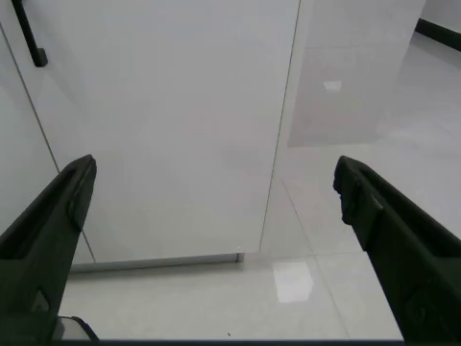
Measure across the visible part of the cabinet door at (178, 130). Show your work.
Real size ~ 37.1 cm
Endpoints: (44, 130), (277, 130)
Size in the image = 277 - 44 = 233 px
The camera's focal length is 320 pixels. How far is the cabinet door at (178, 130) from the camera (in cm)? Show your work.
Distance = focal length * real size / size in the image = 320 * 37.1 / 233 = 51.0 cm
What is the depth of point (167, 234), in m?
0.675
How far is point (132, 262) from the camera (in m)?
0.809
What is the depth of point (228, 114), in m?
0.489
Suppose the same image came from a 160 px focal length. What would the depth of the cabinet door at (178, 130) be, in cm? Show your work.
Distance = focal length * real size / size in the image = 160 * 37.1 / 233 = 25.5 cm
